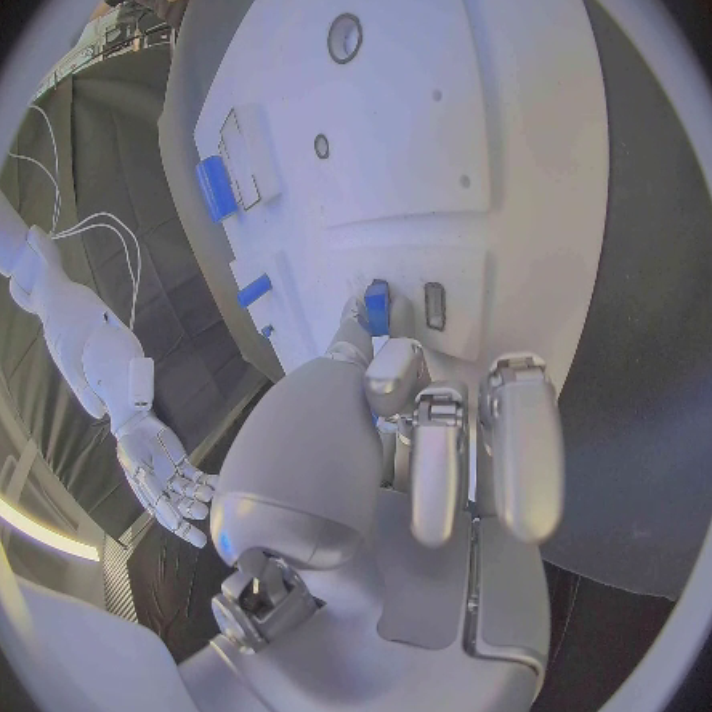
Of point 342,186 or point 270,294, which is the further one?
point 270,294

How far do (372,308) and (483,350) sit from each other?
6.8 centimetres

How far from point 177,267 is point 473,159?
1.165m

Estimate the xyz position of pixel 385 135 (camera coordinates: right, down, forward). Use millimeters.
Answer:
(14, -84, 82)

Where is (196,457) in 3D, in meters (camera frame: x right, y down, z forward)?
(-0.926, 0.467, 1.004)

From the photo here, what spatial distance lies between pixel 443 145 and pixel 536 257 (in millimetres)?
56

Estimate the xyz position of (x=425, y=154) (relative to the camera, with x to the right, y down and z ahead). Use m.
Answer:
(0.030, -0.071, 0.077)

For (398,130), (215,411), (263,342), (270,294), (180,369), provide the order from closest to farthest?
(398,130) < (270,294) < (263,342) < (180,369) < (215,411)

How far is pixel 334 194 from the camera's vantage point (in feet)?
0.391

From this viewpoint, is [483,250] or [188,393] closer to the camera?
[483,250]

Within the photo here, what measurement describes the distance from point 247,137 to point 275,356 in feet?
1.085

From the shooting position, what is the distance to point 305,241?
16.5 centimetres

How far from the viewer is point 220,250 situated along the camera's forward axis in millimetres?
347

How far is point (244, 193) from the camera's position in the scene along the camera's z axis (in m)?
0.158

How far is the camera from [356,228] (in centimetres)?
12.8

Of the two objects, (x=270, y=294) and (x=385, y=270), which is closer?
(x=385, y=270)

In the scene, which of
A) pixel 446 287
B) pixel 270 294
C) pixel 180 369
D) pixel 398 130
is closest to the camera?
pixel 398 130

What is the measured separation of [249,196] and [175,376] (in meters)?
1.150

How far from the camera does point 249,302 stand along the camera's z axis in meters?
0.207

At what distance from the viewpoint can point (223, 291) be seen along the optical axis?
18.02 inches

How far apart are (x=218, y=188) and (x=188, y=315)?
0.989 meters

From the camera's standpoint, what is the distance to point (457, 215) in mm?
88

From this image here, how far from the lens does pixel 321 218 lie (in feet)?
0.453
